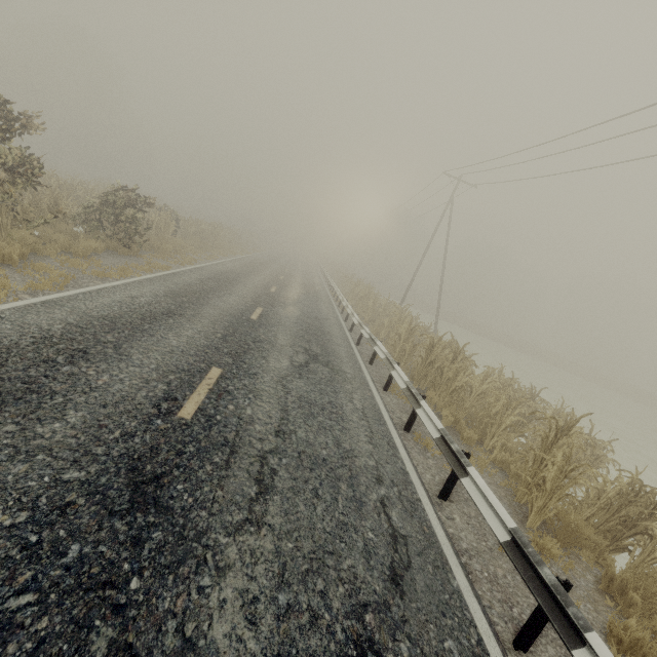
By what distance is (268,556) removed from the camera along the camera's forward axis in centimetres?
296

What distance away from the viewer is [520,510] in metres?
5.91

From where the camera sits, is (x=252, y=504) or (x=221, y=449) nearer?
(x=252, y=504)

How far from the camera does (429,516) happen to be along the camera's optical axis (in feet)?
14.8

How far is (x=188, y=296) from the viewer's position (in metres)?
9.83

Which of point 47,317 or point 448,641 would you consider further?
point 47,317

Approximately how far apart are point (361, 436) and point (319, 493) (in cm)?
193

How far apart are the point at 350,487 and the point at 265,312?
25.6 ft

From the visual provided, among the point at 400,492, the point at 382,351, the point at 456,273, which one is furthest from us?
the point at 456,273

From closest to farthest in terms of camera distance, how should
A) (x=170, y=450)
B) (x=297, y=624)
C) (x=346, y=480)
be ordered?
(x=297, y=624), (x=170, y=450), (x=346, y=480)

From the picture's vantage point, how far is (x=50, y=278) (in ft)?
24.8

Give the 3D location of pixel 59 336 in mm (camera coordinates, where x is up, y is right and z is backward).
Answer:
(-121, -4230, -5156)

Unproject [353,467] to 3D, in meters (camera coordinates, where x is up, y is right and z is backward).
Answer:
(-2.04, 0.37, -4.82)

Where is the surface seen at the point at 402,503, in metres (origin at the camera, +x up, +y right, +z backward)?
(-2.41, 1.02, -4.52)

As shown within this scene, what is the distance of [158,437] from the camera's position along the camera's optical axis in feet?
12.5

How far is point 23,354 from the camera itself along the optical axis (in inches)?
173

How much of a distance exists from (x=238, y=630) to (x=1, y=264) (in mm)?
9315

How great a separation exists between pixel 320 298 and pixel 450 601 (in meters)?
17.6

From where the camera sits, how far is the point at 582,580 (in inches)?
186

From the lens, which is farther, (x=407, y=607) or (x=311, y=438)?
(x=311, y=438)
